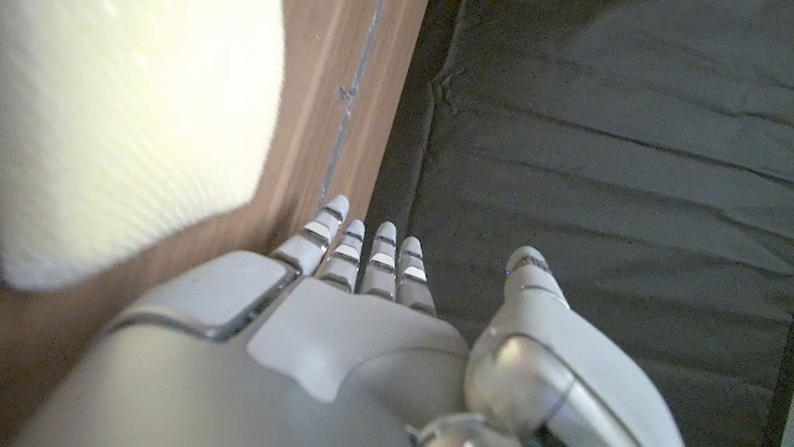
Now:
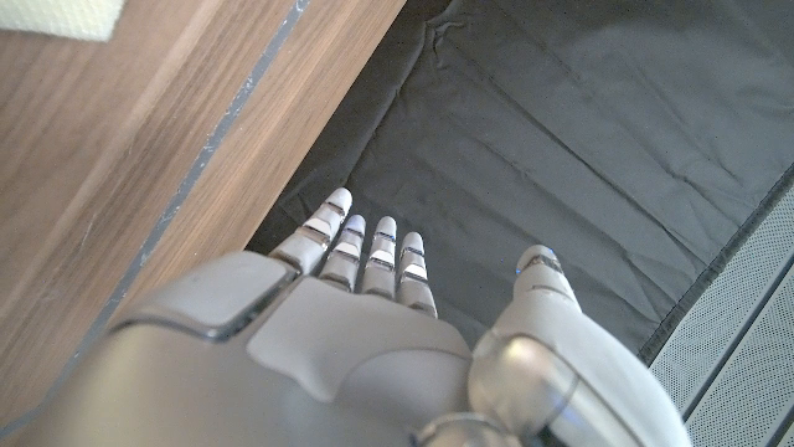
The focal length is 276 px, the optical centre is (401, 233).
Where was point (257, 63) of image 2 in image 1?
[326, 174]
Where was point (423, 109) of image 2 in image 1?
[453, 155]
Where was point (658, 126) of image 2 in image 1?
[691, 76]
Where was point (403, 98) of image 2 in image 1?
[432, 153]
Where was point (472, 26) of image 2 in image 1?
[472, 68]
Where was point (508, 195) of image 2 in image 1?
[565, 201]
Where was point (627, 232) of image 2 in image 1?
[710, 190]
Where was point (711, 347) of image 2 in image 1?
out of view
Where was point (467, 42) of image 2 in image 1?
[473, 83]
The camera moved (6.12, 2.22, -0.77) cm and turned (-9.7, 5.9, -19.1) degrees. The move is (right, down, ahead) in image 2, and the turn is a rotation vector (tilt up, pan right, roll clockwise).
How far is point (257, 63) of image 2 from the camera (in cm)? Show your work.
Match in image 1: (326, 174)
Lens distortion: small, but non-square pixels can throw off triangulation
Depth by eye ~ 25.0 cm
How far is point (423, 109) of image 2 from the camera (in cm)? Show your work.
Match in image 1: (453, 155)
Lens distortion: small, but non-square pixels can throw off triangulation
Depth by eye ~ 52.5 cm
